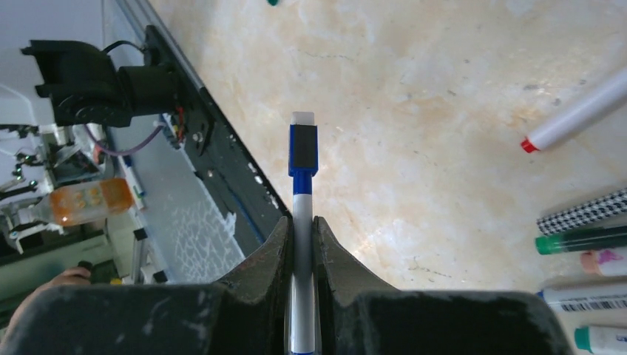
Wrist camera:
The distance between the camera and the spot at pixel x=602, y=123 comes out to 0.140m.
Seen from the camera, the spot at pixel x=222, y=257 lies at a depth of 0.467m.
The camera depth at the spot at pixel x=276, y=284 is 0.074m.
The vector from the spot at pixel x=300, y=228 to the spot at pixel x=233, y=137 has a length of 0.270m.
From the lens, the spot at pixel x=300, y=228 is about 0.127m away.
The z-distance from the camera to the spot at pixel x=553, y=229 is 0.161m.
